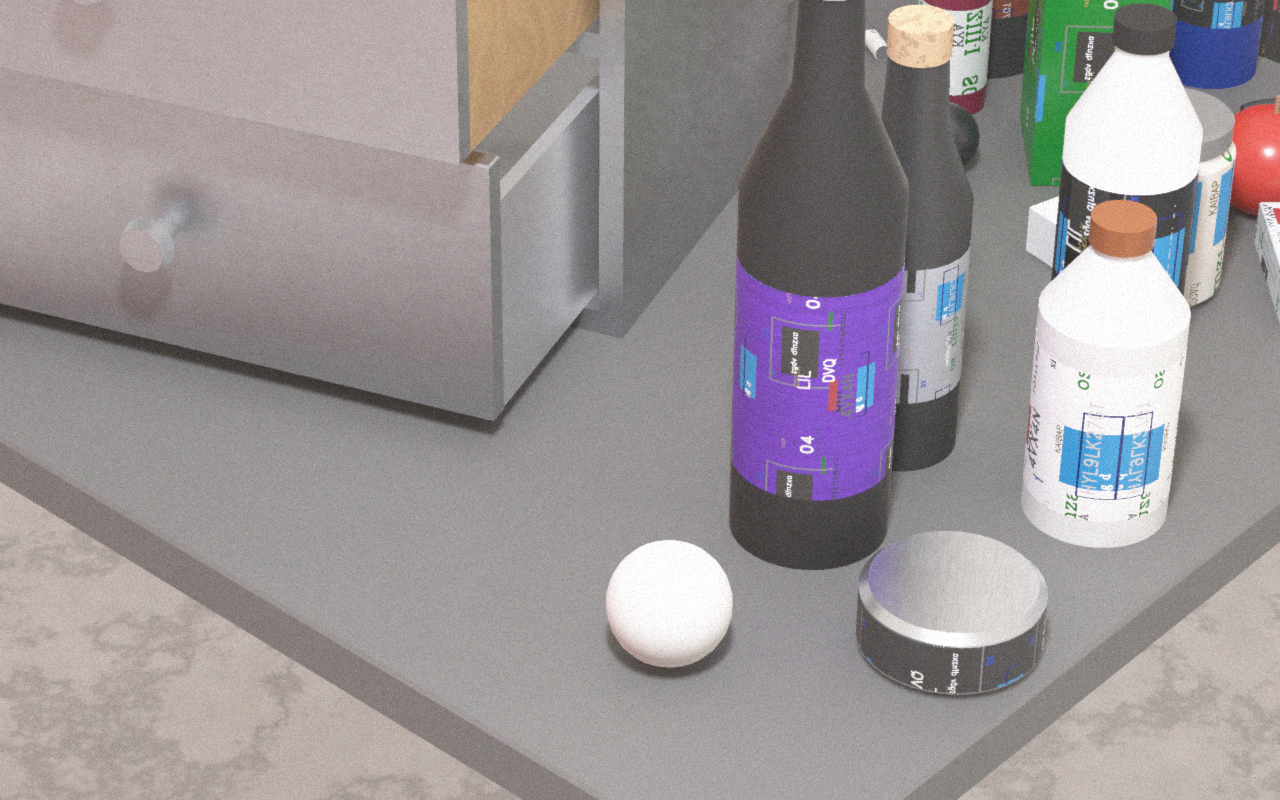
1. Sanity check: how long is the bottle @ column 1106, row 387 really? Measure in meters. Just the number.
0.17
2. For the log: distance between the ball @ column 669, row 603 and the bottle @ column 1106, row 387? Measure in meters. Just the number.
0.23
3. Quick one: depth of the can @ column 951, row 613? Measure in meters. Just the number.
1.43
